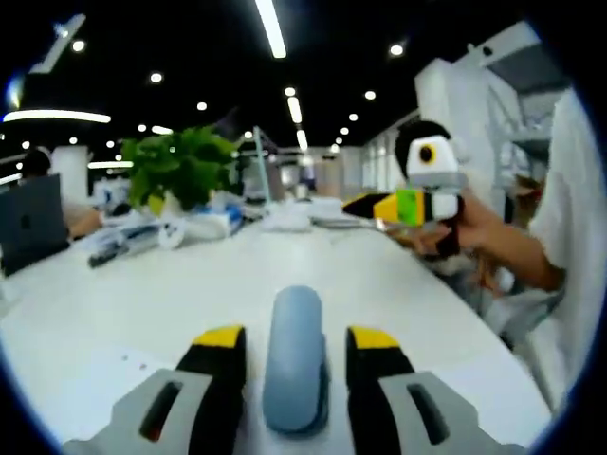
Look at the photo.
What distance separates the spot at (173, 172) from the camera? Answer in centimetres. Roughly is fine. 32
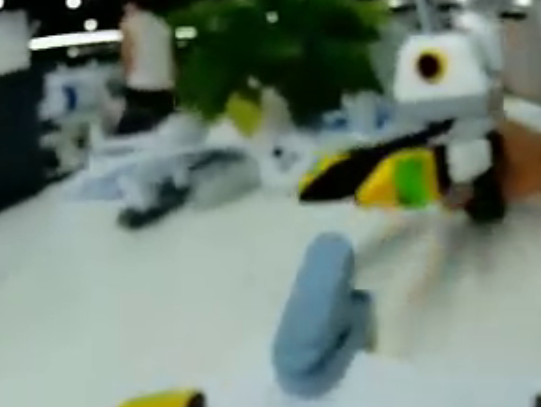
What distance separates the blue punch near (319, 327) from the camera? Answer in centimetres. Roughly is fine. 15
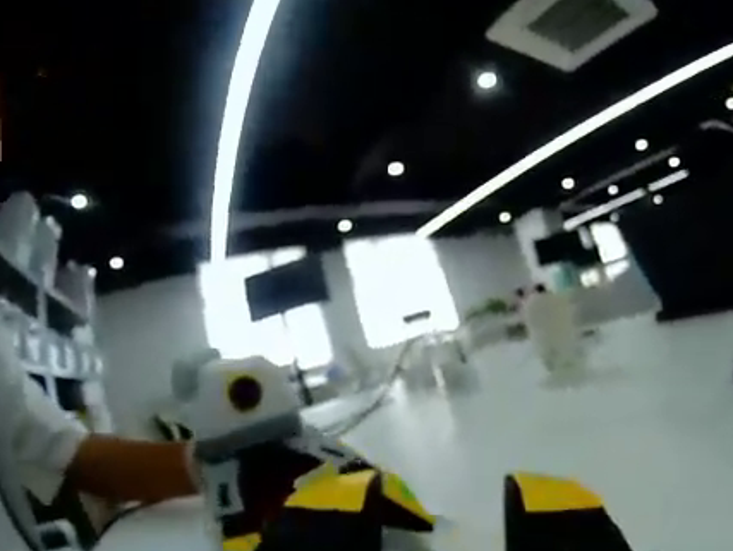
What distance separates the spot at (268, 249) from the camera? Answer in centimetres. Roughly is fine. 519
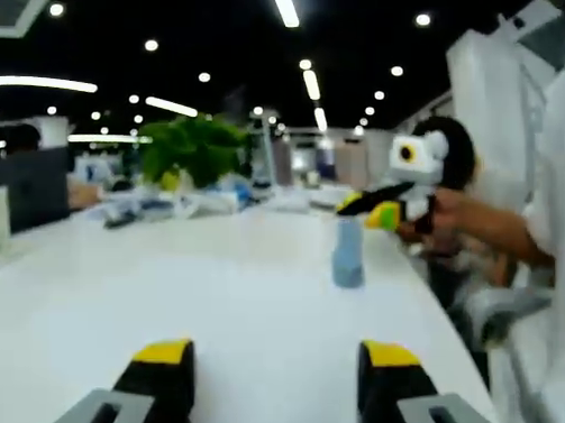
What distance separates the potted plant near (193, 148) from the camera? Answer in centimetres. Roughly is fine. 51
